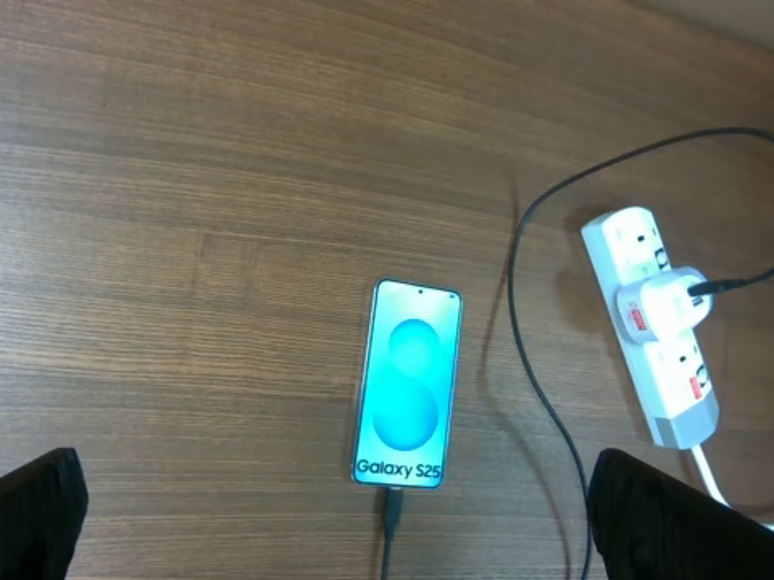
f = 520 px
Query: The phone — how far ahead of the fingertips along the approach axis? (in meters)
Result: 0.23
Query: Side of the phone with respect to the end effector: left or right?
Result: right
